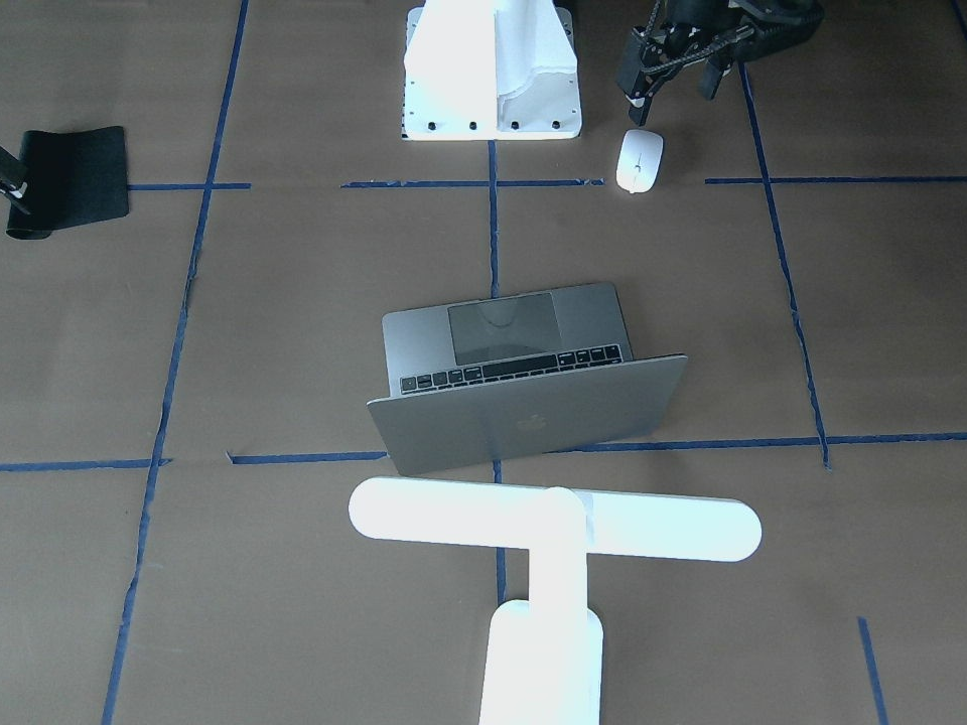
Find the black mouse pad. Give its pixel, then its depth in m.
(73, 177), 0.968 m
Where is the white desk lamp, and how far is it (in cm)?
(543, 650), 42.3 cm
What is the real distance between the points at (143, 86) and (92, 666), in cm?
81.6
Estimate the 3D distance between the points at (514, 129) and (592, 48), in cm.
22.0
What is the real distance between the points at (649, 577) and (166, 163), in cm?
86.0
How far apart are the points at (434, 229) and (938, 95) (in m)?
0.834
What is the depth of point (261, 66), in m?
1.067
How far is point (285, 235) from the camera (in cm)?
95.0
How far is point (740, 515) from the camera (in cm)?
46.6
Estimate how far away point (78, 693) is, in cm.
70.9
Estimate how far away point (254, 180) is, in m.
0.979
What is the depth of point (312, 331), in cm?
88.8
